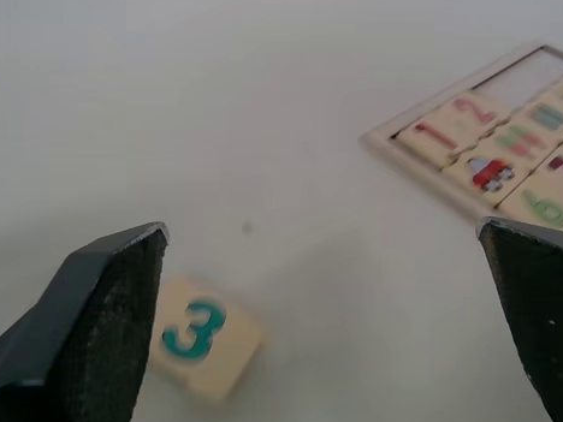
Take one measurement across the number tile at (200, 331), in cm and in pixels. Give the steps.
True size ≈ 2.8 cm
Opposite edges: (172, 376), (223, 297)
Size in the image = sqrt((223 - 172)^2 + (376 - 297)^2) = 94 px
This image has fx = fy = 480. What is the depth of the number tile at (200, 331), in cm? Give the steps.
Distance = focal length * true size / size in the image = 480 * 2.8 / 94 = 14.3 cm
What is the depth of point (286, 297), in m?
0.15
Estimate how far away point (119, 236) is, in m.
0.09
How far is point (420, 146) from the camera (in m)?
0.21
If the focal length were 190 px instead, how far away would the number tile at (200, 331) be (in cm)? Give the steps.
Distance = focal length * true size / size in the image = 190 * 2.8 / 94 = 5.7 cm
